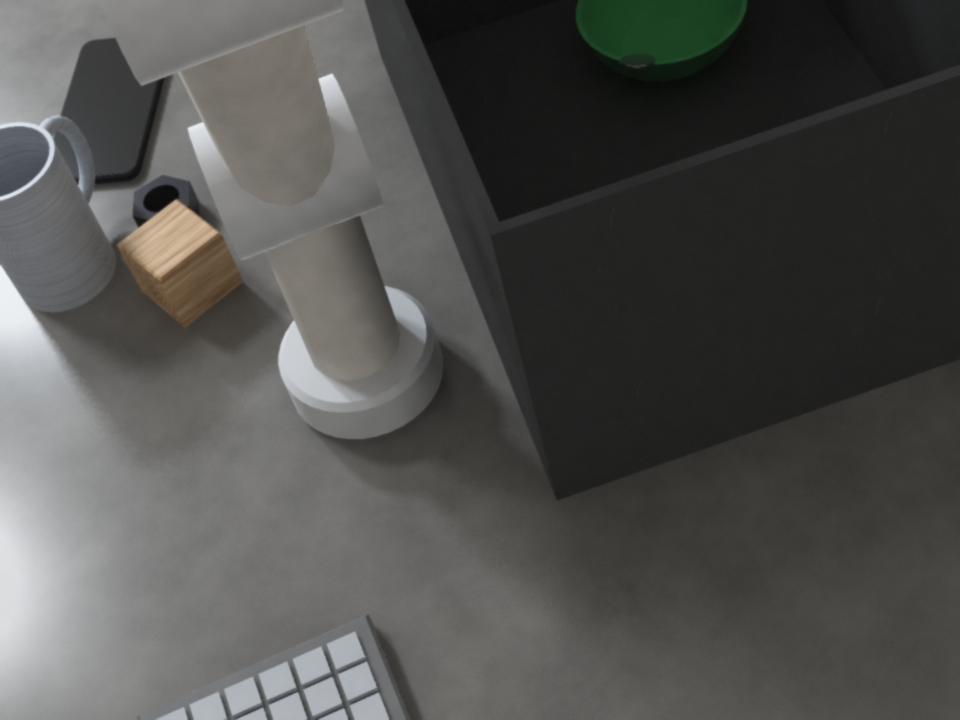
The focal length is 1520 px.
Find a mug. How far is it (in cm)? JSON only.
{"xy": [50, 218], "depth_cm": 93.0}
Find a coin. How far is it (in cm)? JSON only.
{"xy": [637, 61], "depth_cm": 96.4}
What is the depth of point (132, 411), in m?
0.925
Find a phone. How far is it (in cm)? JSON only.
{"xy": [109, 113], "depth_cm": 108.4}
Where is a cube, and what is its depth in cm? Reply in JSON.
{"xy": [180, 262], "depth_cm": 92.7}
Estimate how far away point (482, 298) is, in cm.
87.4
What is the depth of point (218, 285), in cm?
95.8
